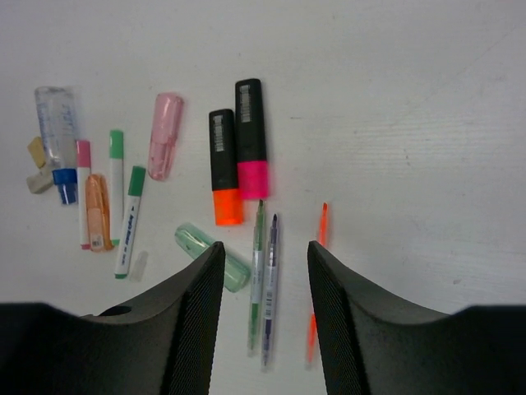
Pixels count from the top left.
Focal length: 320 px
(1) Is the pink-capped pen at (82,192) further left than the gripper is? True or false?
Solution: true
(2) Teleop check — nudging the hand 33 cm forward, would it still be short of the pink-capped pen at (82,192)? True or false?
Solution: false
